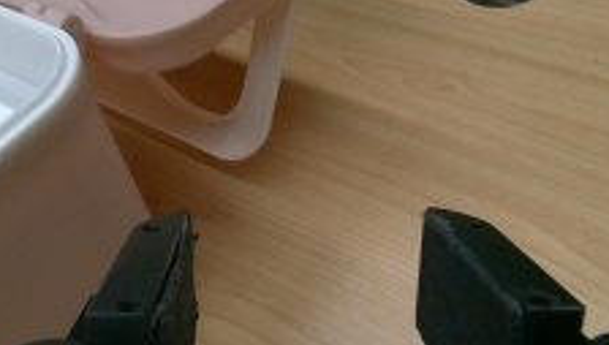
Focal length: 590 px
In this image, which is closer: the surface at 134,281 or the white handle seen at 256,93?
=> the surface at 134,281
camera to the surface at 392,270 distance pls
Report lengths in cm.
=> about 25.6 cm
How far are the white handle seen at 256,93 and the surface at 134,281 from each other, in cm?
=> about 17.8 cm
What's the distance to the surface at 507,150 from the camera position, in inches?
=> about 11.5 in
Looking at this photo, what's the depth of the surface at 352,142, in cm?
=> about 30.7 cm
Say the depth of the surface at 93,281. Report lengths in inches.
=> about 7.5 in
